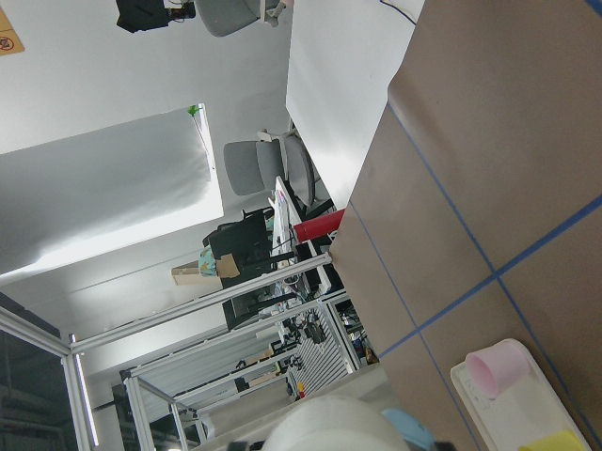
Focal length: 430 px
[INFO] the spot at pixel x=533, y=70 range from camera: 545 mm
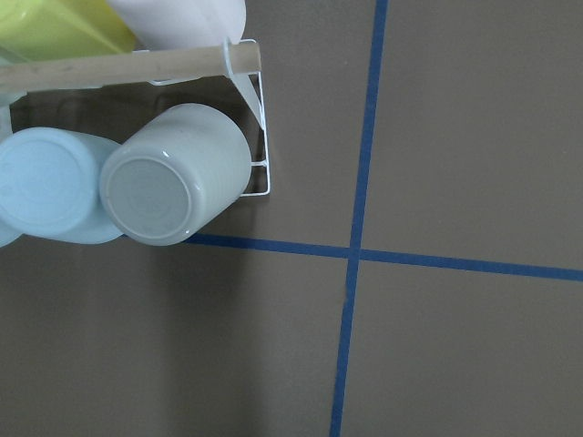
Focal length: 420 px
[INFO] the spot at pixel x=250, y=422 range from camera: 389 mm
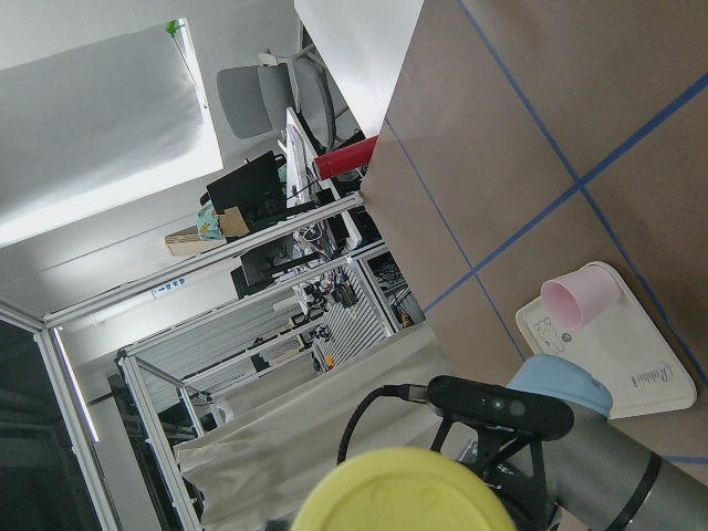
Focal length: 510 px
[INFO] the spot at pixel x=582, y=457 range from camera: 382 mm
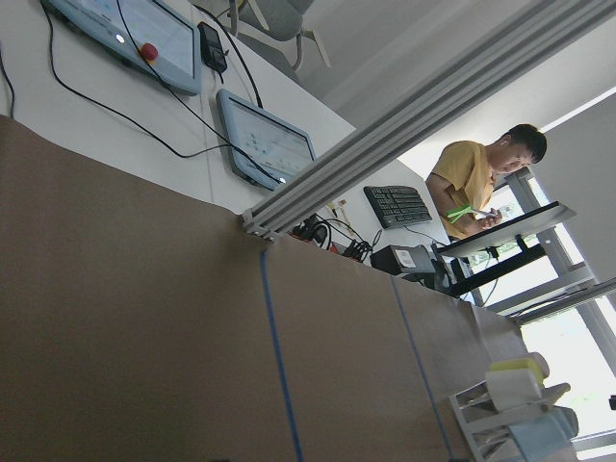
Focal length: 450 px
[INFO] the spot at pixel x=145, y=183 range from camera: 580 mm
